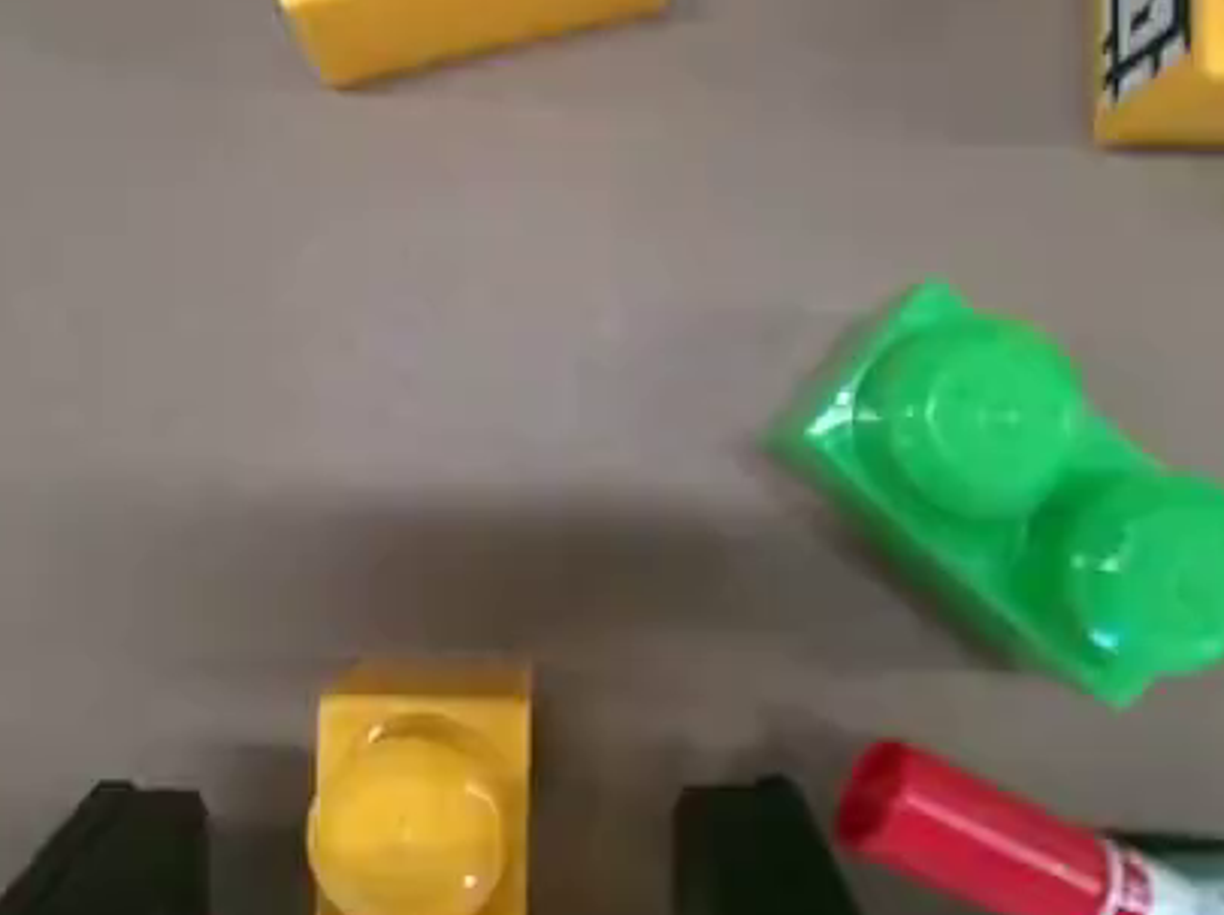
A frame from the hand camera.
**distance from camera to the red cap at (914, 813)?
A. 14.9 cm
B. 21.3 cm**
A

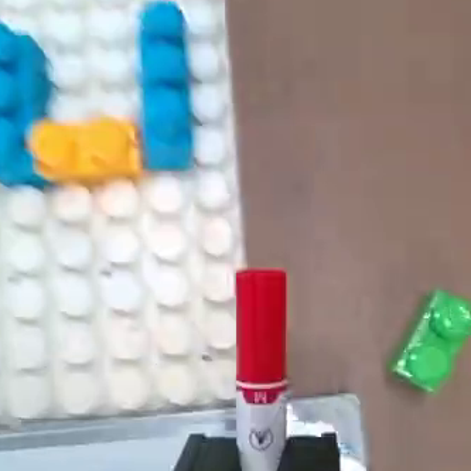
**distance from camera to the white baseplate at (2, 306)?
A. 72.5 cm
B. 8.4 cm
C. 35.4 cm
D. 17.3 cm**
C

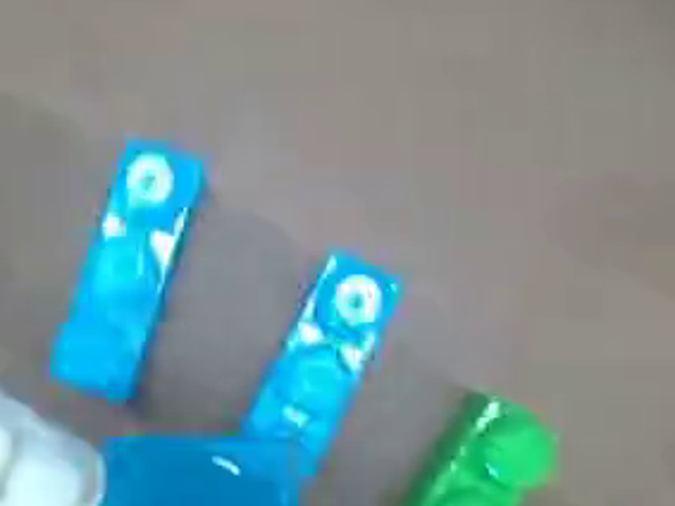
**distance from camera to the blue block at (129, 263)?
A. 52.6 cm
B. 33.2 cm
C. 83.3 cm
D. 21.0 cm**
B

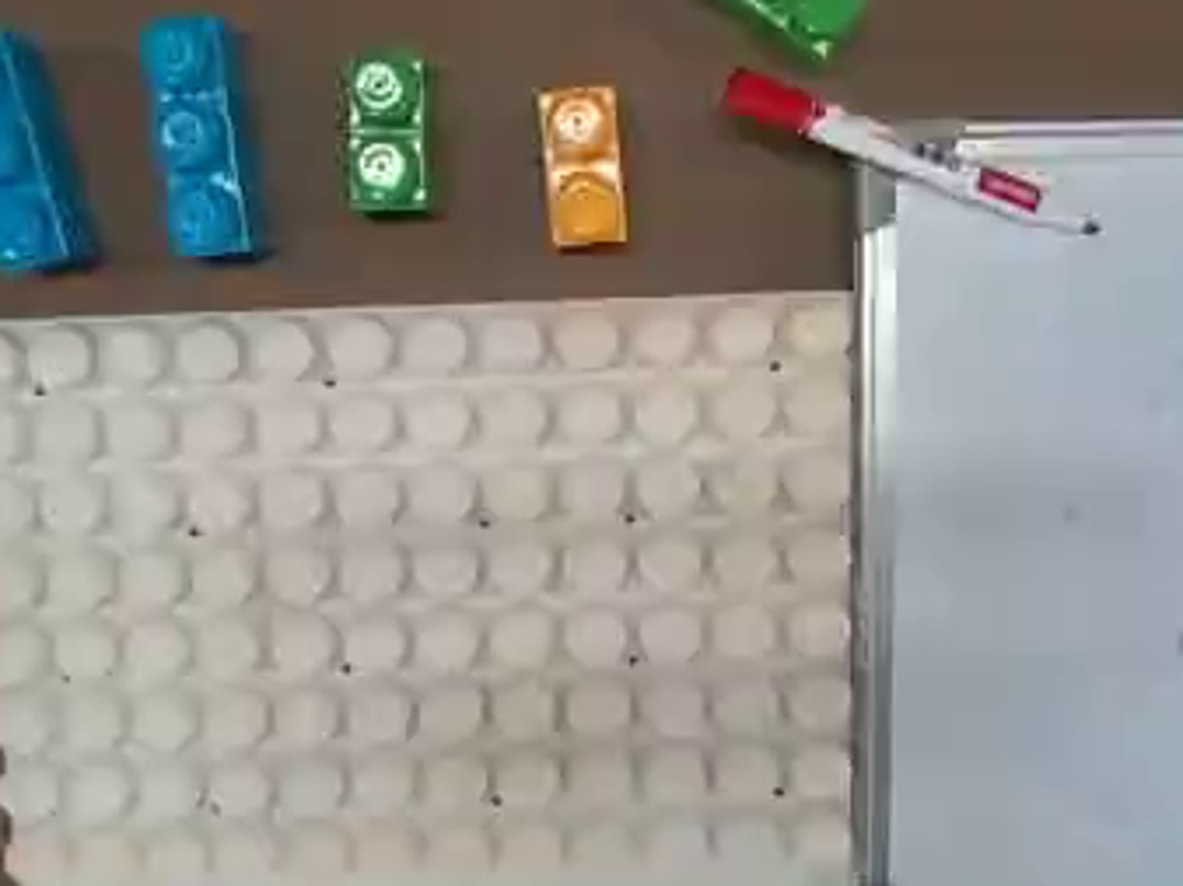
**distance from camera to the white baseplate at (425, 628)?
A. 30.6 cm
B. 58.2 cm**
B

